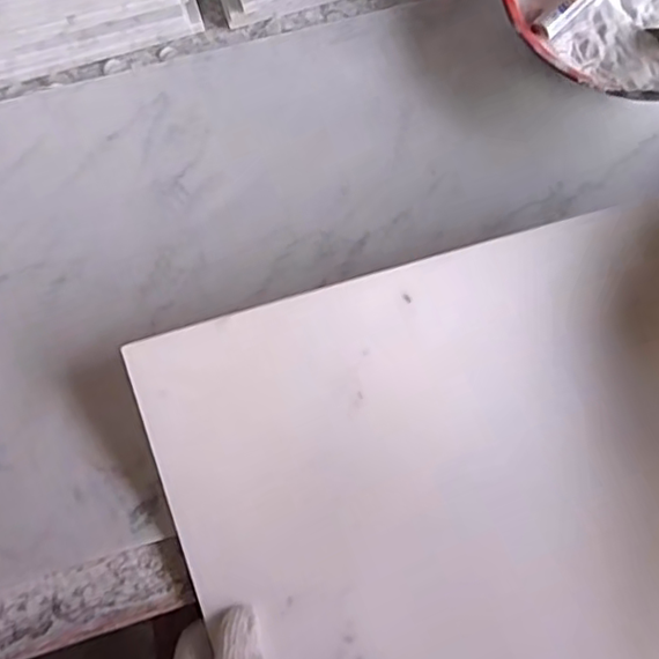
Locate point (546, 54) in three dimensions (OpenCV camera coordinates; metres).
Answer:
(0.132, -0.168, 0.392)

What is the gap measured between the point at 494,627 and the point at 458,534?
53 mm

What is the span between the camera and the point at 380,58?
448 millimetres

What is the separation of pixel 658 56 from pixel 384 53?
0.176 m

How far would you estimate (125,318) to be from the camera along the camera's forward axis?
0.412 meters

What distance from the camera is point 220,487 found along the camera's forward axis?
371 mm

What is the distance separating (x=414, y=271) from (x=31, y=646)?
292mm

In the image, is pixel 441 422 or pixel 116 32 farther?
pixel 116 32

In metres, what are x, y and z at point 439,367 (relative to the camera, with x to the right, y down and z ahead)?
(0.061, 0.019, 0.371)

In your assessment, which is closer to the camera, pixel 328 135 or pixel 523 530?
pixel 523 530

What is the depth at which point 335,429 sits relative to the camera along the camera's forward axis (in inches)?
14.68

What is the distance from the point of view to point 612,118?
1.412 feet

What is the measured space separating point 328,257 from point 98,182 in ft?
0.527

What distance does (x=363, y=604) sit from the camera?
386 mm

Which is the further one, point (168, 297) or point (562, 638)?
point (168, 297)

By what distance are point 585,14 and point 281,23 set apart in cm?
20.6

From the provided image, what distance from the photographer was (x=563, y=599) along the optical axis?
0.376 m

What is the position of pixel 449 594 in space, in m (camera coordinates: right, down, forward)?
(0.066, 0.143, 0.381)

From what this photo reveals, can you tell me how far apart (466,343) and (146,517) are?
20.2 centimetres

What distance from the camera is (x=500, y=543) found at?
0.377m

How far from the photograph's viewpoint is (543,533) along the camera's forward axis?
1.246 feet
